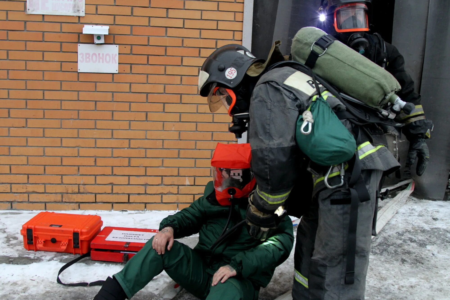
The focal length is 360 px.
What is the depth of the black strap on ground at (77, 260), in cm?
241.6
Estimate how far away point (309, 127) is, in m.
1.637
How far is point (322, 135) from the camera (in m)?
1.617
